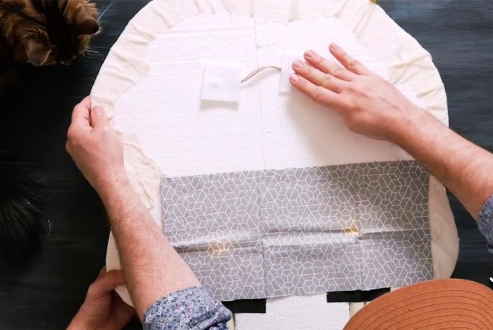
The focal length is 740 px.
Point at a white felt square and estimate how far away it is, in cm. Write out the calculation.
Pixel: (222, 82)
Edges: (202, 97), (241, 68)
Span in pixels = sqrt((241 - 202)^2 + (97 - 68)^2) = 49 px
Actual span: about 7.0 cm
Depth = focal length * actual span / span in pixels = 740 * 7.0 / 49 = 105.7 cm
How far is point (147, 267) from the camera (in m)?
0.971
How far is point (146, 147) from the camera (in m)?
1.052
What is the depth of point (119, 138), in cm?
105.0
